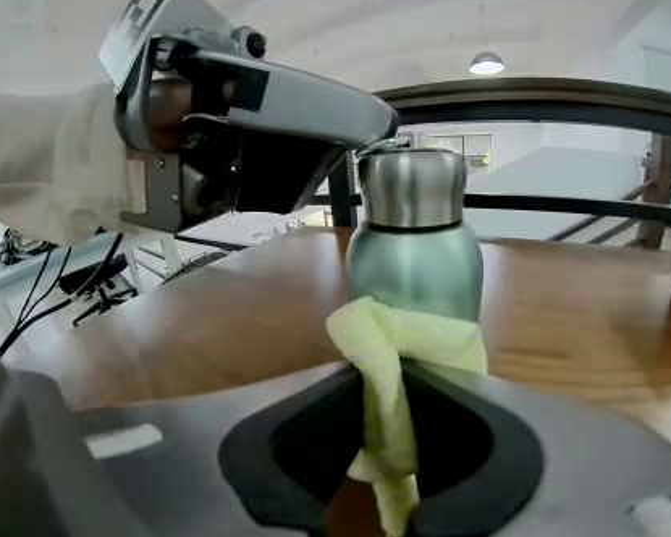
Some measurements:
**What's farther from the viewpoint: the steel flask at 414,248 or the dark curved railing at 597,105?
Options: the steel flask | the dark curved railing**
the dark curved railing

**Along the viewing direction, how far away is point 278,94?
Options: 0.100 m | 0.066 m**
0.100 m

**From the camera, how far is point 510,377?
Options: 0.047 m | 0.137 m | 0.233 m | 0.080 m**
0.137 m

**At what distance from the camera does the yellow-green cloth at 395,369 appear?
Options: 0.086 m | 0.037 m | 0.024 m | 0.057 m**
0.086 m

**depth from camera for point 408,207
Options: 0.098 m | 0.038 m | 0.061 m**
0.098 m

**Estimate the distance from the camera to point 303,261.
Options: 0.417 m | 0.287 m**
0.417 m

**Find the real distance, not the image one, between the steel flask at 414,248 and the dark curved railing at 597,105.
Options: 0.535 m | 0.232 m | 0.352 m | 0.814 m**
0.535 m

